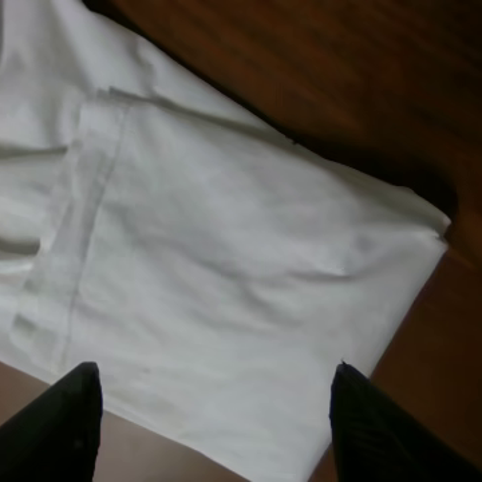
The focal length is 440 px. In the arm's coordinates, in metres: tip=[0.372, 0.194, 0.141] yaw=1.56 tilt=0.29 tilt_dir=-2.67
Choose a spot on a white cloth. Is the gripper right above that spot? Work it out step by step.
White cloth: pixel (225, 273)
Where the gripper would land: (255, 256)
Error right in the picture ≈ -0.016 m
Error up in the picture ≈ -0.010 m
Picture right, in the arm's axes = (cos(yaw), sin(yaw)) = (cos(1.56), sin(1.56)) = (0.011, 1.000)
Picture up, in the arm's axes = (-sin(yaw), cos(yaw)) = (-1.000, 0.011)
Move = error right * picture right + error up * picture up = -0.016 * (0.011, 1.000) + (-0.010) * (-1.000, 0.011) = (0.010, -0.016) m
Goal = tip + move = (0.372, 0.194) + (0.010, -0.016) = (0.382, 0.178) m
Distance to move = sqrt(0.010^2 + (-0.016)^2) = 0.019 m
Lined up (within 0.02 m)? 0.019 < 0.02, so yes
